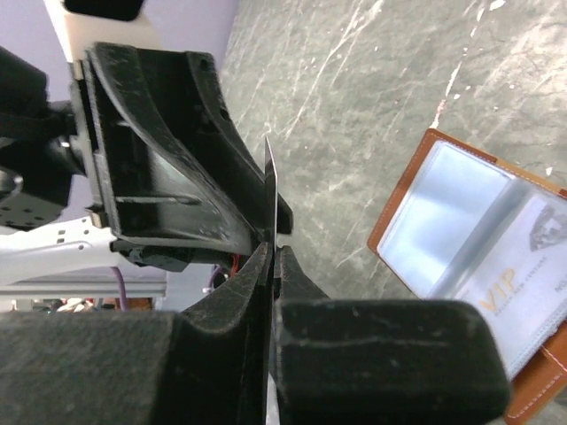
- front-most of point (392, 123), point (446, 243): point (446, 243)
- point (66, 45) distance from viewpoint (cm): 17.6
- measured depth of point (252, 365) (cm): 6.4
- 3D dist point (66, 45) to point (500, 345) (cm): 26.2
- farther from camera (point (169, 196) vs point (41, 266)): point (41, 266)
